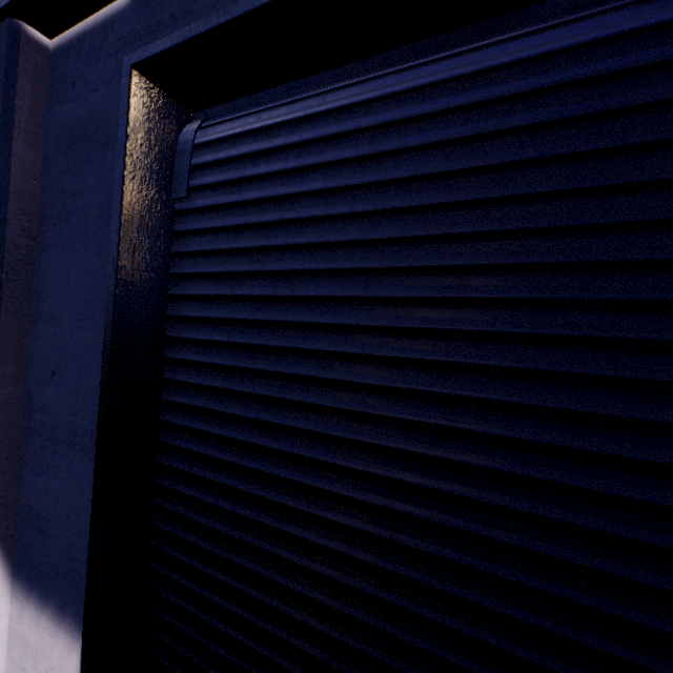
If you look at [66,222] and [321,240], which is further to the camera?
[66,222]

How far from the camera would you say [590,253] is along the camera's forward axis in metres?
1.22

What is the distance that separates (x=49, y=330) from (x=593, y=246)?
3061 mm

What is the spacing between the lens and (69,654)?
205cm

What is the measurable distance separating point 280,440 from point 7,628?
259 cm

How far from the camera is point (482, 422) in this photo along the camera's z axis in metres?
1.36

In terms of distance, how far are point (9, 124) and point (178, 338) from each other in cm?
183

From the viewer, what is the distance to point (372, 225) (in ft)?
5.22

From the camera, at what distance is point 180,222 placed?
2.17m

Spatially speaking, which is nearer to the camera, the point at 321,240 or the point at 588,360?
the point at 588,360

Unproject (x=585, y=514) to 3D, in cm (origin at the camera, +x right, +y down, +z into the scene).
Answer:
(89, 64, 120)

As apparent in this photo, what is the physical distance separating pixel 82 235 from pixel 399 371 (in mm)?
2147

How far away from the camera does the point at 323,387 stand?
1.68 m

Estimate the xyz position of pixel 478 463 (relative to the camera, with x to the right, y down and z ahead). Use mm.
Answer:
(576, 512, 1359)

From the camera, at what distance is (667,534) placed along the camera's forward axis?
1106mm

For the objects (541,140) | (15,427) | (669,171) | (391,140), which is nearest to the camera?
(669,171)

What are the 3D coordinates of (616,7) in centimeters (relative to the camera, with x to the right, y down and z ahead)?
(104, -121, 124)

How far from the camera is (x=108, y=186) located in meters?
2.03

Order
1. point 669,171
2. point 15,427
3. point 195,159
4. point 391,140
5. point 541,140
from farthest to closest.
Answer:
1. point 15,427
2. point 195,159
3. point 391,140
4. point 541,140
5. point 669,171

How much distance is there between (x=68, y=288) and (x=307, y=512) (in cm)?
205

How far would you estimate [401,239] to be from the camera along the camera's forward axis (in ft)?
5.02

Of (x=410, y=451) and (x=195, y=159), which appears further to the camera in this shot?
(x=195, y=159)

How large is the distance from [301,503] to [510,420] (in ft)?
3.55
